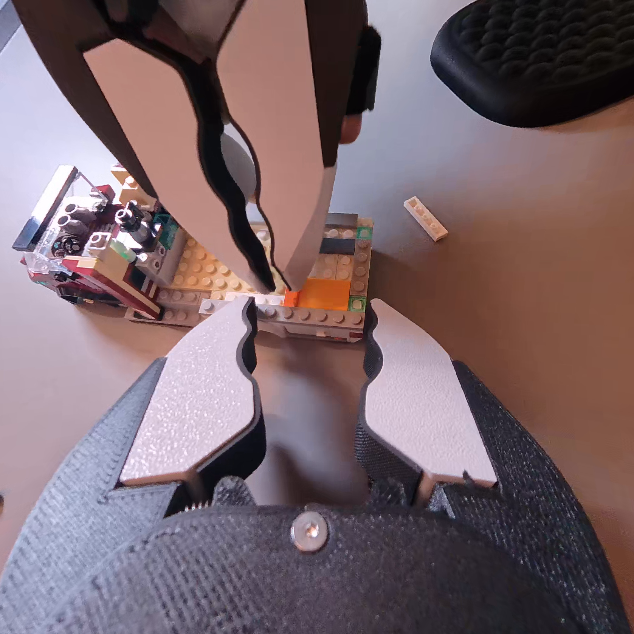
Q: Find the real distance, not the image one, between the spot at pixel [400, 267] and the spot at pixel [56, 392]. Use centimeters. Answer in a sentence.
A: distance from the spot at pixel [400, 267] to the spot at pixel [56, 392] is roughly 20.7 centimeters
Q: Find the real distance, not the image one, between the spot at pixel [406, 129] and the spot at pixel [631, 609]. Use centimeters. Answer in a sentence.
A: distance from the spot at pixel [406, 129] to the spot at pixel [631, 609] is roughly 26.8 centimeters
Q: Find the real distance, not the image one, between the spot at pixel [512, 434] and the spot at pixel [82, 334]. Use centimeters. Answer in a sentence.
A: distance from the spot at pixel [512, 434] to the spot at pixel [82, 334] is roughly 21.6 centimeters
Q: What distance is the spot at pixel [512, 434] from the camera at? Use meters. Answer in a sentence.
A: The camera is separated from the spot at pixel [512, 434] by 0.071 meters.
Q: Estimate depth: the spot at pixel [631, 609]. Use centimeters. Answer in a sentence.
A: The depth of the spot at pixel [631, 609] is 11.2 centimeters.
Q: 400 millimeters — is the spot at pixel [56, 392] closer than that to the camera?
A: yes
